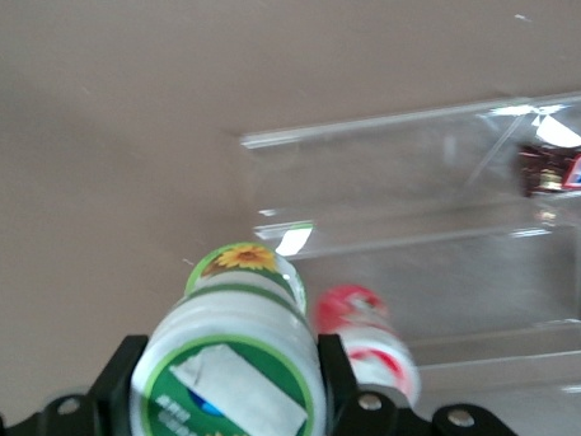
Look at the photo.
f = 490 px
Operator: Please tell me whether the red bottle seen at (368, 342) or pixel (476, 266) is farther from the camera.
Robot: Pixel (476, 266)
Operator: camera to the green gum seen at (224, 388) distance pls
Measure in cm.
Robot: 13.2 centimeters
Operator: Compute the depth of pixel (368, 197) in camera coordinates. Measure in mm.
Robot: 429 millimeters
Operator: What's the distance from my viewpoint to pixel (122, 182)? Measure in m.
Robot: 0.427 meters
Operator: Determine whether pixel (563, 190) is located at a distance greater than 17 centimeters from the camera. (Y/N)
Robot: Y
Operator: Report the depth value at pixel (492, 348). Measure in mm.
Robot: 451 millimeters
